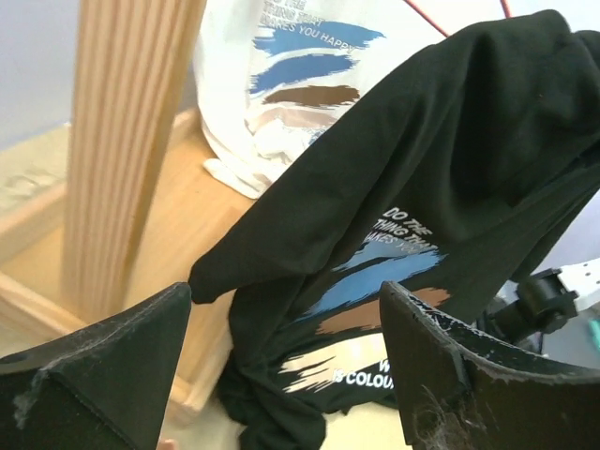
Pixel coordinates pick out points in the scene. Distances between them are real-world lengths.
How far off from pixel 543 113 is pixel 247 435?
0.36 m

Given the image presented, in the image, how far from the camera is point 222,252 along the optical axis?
9.18 inches

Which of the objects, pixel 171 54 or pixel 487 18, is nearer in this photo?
pixel 171 54

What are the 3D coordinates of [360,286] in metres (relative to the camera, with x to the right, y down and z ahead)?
(0.058, 0.060, 0.377)

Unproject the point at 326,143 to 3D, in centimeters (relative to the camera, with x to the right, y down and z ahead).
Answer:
(1.3, -4.8, 20.8)

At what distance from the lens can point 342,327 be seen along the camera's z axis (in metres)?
0.39

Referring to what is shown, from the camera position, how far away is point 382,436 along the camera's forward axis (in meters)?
0.43

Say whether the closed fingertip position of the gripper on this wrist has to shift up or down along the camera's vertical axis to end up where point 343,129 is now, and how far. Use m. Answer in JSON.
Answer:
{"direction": "up", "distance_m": 0.080}

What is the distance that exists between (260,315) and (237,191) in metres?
0.30

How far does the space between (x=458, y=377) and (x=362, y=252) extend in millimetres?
261

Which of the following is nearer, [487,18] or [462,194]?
[462,194]

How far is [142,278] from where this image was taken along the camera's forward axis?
15.64 inches

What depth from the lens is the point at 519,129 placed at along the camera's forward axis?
0.22m

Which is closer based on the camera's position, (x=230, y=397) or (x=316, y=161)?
(x=316, y=161)

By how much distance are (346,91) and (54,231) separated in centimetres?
47.2

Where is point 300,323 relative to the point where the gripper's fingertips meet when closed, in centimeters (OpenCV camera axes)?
(0.4, 7.5, 23.2)

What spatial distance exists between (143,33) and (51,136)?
413 millimetres

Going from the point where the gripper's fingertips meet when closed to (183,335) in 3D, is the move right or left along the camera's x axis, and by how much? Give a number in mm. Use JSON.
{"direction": "left", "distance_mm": 38}

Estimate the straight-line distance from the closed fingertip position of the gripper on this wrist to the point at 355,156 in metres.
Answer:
0.09

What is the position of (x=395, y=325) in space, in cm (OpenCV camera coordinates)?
(3.1, 3.3, 12.5)

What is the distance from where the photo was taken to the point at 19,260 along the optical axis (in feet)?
1.13

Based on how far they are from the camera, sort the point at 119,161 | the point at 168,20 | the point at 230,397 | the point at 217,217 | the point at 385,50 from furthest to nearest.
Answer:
the point at 385,50
the point at 217,217
the point at 230,397
the point at 119,161
the point at 168,20

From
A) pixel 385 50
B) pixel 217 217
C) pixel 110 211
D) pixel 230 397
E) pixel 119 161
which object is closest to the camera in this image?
pixel 119 161

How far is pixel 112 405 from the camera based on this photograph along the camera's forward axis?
0.09 meters

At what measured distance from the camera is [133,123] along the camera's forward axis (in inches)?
6.90

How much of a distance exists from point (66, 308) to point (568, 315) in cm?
69.6

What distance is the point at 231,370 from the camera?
357 mm
